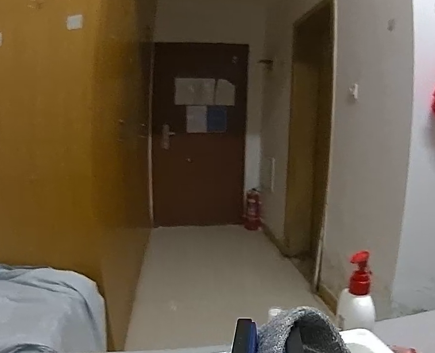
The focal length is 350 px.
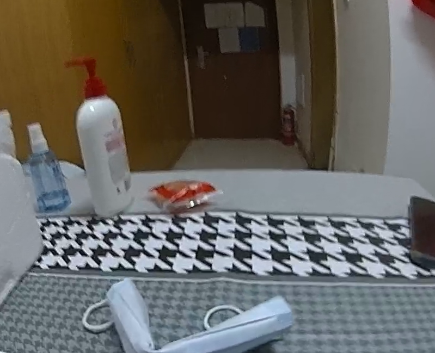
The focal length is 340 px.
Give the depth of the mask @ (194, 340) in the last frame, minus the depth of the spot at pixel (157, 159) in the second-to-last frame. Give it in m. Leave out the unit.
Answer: -3.71
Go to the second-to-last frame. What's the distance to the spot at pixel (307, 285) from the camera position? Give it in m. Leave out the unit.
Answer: 2.42
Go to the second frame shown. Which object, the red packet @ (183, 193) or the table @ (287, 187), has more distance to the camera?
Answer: table
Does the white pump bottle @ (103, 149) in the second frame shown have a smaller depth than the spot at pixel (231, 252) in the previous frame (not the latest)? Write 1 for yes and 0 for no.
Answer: 1
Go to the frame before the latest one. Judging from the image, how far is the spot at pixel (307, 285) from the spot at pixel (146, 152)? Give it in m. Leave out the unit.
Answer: 2.07
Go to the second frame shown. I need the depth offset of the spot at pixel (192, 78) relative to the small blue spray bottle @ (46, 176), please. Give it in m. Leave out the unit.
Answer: 3.38
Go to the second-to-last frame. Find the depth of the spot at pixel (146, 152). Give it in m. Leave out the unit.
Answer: 3.57
